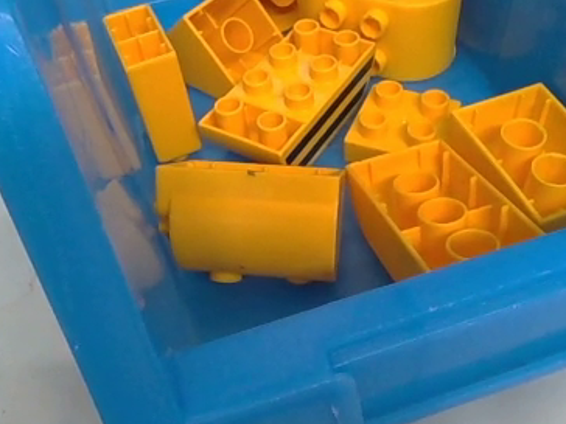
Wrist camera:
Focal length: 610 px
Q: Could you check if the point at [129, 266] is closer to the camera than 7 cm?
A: No.
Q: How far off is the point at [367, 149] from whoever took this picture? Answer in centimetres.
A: 19.9 cm.
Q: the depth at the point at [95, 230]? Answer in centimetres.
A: 9.0 cm.
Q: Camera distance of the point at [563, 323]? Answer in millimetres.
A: 123 mm.
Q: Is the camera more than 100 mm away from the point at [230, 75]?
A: Yes.
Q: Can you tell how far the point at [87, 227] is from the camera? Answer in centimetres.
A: 9.0 cm.
